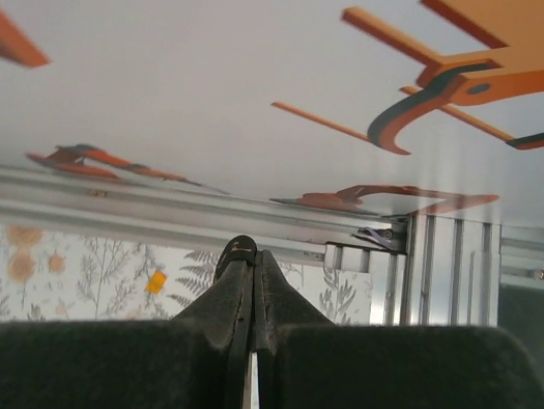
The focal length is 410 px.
How much larger is the depth of the spot at pixel (242, 179) than that of the spot at pixel (296, 6)? A rough figure will do. Say it as you would aloud. Answer: Two hundred fifty millimetres
which of the spot at pixel (184, 46) and the ribbon at (238, 251) does the camera see from farther away Answer: The spot at pixel (184, 46)
Tell me the distance from the viewpoint to the spot at pixel (280, 253). A rough figure will do. Say it as you would aloud. Answer: Four hundred thirty-five millimetres
